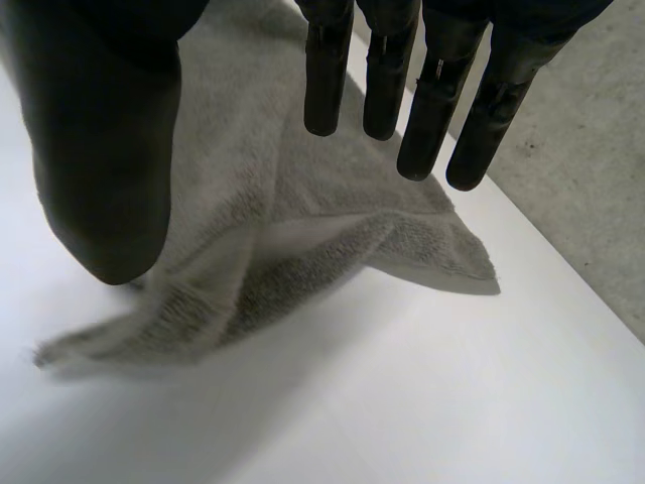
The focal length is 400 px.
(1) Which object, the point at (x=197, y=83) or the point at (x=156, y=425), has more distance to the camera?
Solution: the point at (x=197, y=83)
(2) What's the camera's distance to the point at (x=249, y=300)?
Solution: 22.9 centimeters
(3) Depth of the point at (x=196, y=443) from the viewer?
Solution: 16.7 centimeters
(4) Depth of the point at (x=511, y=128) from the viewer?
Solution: 62.0 centimeters
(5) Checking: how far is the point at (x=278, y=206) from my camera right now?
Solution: 29.7 centimeters
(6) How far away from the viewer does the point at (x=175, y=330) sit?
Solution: 19.3 centimeters
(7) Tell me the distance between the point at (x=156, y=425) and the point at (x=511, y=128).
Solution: 63.8 centimeters
